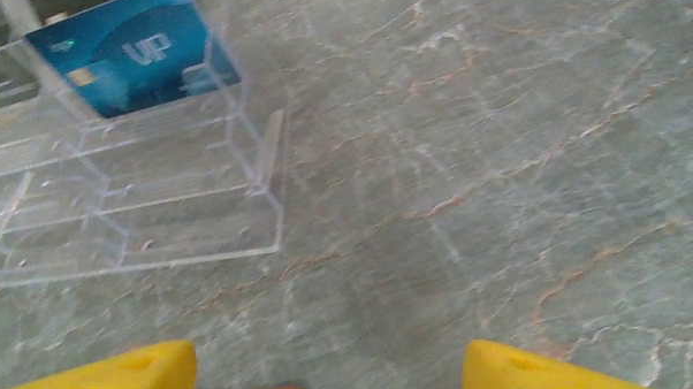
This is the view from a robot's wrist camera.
### what in-plane offset gets the end effector aligned with the blue card at [129, 47] in the wrist cam view
(A) 9 cm right / 4 cm up (B) 9 cm left / 4 cm up (C) 9 cm right / 4 cm down (D) 9 cm left / 4 cm down
(B)

